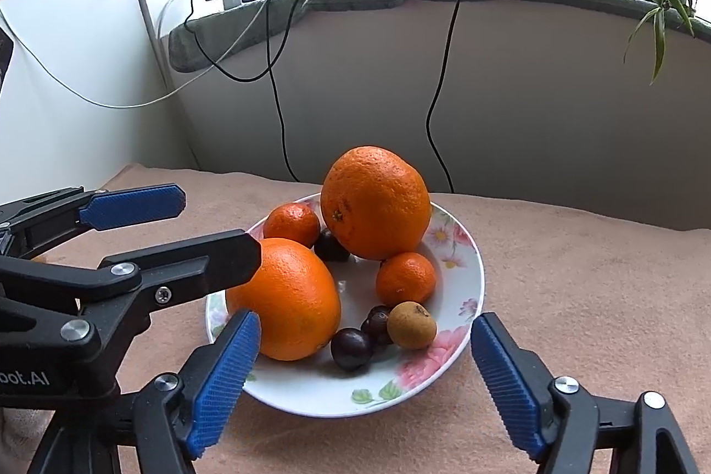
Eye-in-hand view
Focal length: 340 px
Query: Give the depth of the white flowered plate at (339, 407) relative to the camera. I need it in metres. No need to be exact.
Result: 0.15 metres
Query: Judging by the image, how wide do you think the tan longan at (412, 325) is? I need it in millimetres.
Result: 27 millimetres
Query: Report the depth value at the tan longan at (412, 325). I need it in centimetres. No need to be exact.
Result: 17 centimetres
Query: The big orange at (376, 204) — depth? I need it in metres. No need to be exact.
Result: 0.19 metres
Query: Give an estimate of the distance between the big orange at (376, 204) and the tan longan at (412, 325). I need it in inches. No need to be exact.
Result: 3 inches
